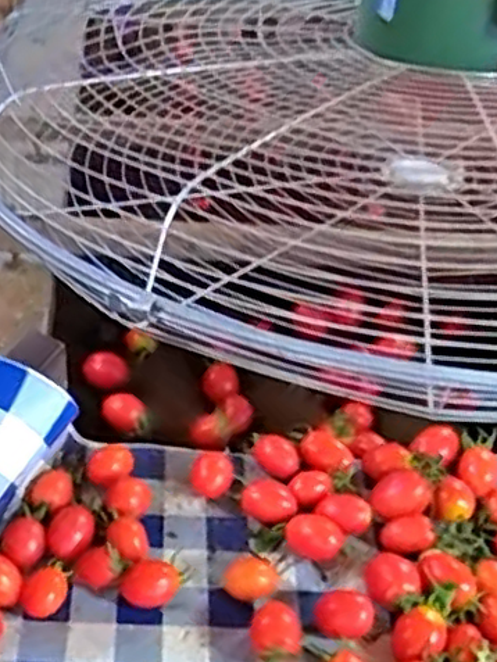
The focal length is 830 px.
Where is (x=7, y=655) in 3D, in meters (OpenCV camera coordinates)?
(-0.121, 0.164, 0.394)

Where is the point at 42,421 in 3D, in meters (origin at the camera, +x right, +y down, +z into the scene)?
(-0.099, 0.044, 0.388)

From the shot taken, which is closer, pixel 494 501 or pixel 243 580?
pixel 243 580

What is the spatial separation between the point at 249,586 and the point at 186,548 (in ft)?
0.160

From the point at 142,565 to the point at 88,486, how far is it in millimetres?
67

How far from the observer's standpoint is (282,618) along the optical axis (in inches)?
16.43

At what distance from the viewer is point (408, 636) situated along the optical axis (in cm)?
42.7

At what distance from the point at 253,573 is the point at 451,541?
119 mm

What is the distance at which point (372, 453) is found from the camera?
20.58 inches

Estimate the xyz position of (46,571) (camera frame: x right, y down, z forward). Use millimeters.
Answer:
(-106, 128, 421)

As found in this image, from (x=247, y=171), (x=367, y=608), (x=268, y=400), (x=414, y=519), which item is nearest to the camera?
(x=367, y=608)

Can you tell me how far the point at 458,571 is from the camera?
454mm

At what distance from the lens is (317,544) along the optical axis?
460 millimetres

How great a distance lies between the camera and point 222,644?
1.384 ft

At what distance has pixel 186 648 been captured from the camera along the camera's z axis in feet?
1.362

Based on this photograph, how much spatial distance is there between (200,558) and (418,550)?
0.397 feet

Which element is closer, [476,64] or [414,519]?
[414,519]

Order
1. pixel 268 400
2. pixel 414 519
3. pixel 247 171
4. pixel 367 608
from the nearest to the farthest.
pixel 367 608 < pixel 414 519 < pixel 268 400 < pixel 247 171

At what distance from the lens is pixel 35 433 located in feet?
1.256

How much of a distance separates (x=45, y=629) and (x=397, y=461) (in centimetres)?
23.2

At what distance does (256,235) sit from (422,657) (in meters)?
0.337

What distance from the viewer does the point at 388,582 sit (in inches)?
17.39
